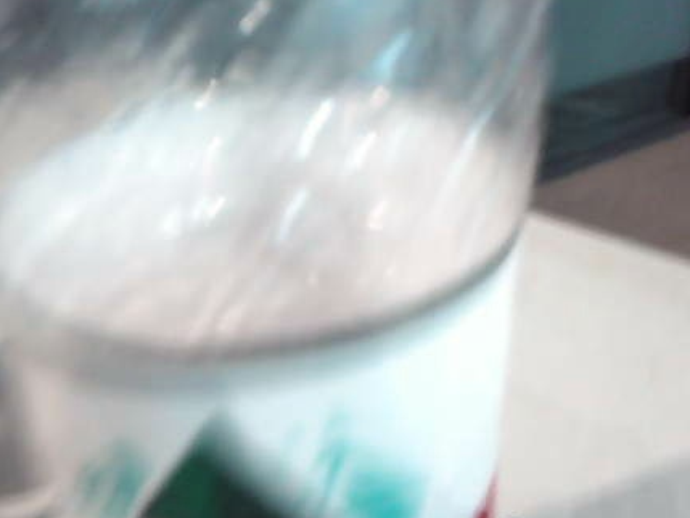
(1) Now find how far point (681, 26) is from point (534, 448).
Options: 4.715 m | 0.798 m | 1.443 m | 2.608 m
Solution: 2.608 m
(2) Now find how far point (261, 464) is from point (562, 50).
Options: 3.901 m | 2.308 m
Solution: 2.308 m
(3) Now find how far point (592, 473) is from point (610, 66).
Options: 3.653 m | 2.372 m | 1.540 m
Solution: 2.372 m
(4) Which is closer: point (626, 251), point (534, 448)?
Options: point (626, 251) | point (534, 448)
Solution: point (534, 448)
